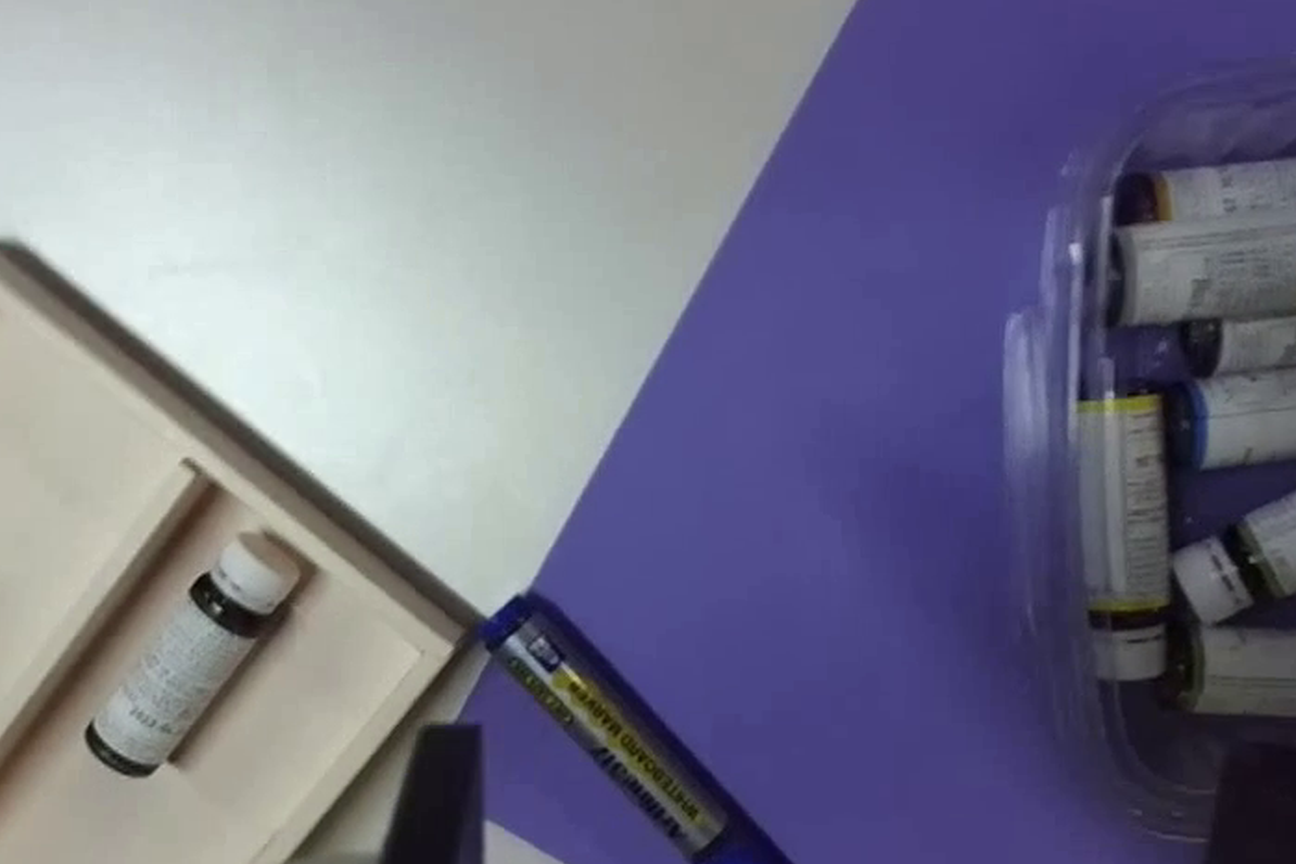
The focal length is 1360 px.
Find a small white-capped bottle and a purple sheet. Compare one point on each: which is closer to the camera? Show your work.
Small white-capped bottle: at (1282, 262), depth ≈ 32.0 cm
Purple sheet: at (779, 571), depth ≈ 38.9 cm
Compare the depths: 32.0 < 38.9
Closer: small white-capped bottle
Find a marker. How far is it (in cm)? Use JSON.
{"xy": [531, 636], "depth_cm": 38.1}
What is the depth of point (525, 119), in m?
0.37
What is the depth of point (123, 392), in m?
0.37
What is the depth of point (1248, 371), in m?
0.35
